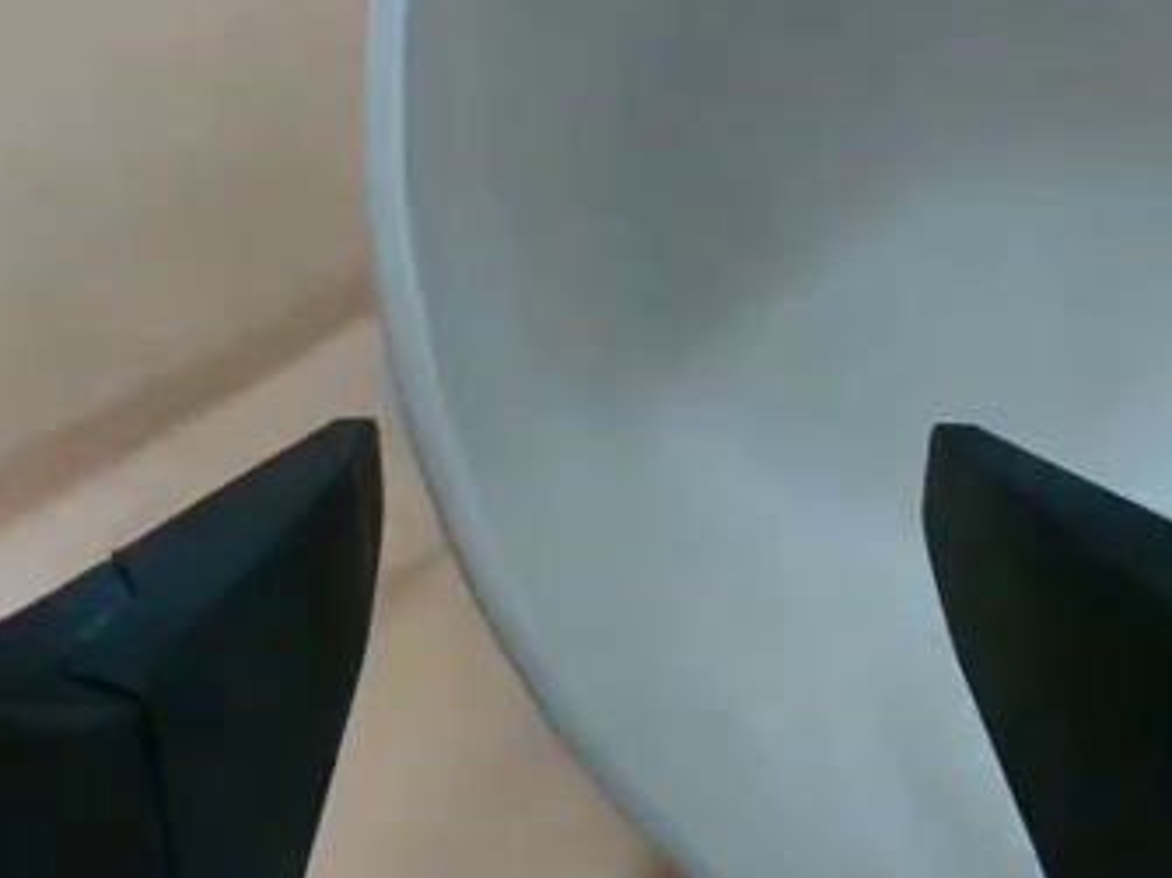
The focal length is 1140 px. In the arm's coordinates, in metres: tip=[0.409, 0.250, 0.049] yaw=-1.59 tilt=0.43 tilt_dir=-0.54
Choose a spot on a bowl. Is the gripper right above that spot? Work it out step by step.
Bowl: at (911, 173)
Going straight down, the gripper lands at: (601, 446)
Error right in the image: about 0.050 m
Error up in the image: about 0.036 m
Image right, in the arm's axes = (cos(yaw), sin(yaw)) = (cos(-1.59), sin(-1.59)) = (-0.019, -1.000)
Image up, in the arm's axes = (-sin(yaw), cos(yaw)) = (1.000, -0.019)
Move = error right * image right + error up * image up = 0.050 * (-0.019, -1.000) + 0.036 * (1.000, -0.019) = (0.035, -0.051) m
Goal = tip + move = (0.409, 0.250) + (0.035, -0.051) = (0.444, 0.199) m
Length of the move = sqrt(0.035^2 + (-0.051)^2) = 0.062 m
Lined up (within 0.02 m)? 0.062 >= 0.02, so no
